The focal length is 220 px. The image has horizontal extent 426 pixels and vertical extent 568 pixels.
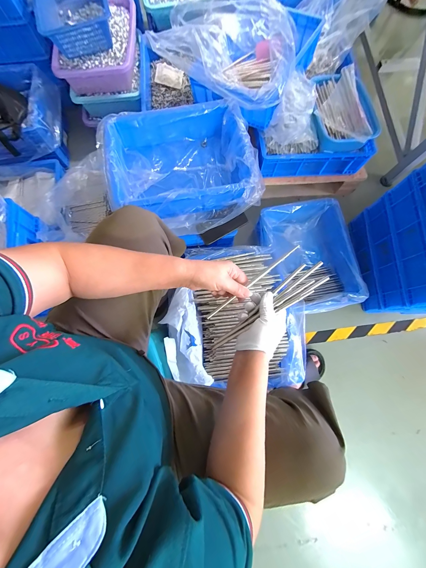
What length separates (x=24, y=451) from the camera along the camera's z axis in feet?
0.54

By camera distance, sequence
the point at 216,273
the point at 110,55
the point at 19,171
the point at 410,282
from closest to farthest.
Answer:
1. the point at 216,273
2. the point at 410,282
3. the point at 110,55
4. the point at 19,171

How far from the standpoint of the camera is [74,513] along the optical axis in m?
0.14

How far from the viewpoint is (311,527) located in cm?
75.6

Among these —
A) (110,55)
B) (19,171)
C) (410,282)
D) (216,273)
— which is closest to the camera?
(216,273)

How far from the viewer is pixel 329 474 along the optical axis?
34.5 centimetres

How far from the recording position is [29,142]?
0.85 metres

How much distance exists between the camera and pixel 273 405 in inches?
17.41

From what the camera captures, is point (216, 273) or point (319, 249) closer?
point (216, 273)

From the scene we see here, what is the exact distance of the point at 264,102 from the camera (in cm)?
66.0

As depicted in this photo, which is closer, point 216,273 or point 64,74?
point 216,273

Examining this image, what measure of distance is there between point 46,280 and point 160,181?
56.4 centimetres

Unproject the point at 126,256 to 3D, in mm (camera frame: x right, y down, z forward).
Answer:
(-138, -43, 351)

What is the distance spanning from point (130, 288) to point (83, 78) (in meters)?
0.95

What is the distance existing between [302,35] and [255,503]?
1.29m

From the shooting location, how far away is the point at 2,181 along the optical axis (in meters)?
0.91

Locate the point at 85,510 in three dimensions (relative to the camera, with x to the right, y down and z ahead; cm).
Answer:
(-8.4, 15.0, 14.5)

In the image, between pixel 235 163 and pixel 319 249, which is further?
pixel 319 249

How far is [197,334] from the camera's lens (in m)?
0.65

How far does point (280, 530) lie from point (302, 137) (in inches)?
54.17

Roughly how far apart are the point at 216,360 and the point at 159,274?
0.39 meters

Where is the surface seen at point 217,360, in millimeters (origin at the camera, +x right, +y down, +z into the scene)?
(14, 225, 645)

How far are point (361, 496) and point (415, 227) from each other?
37.61 inches
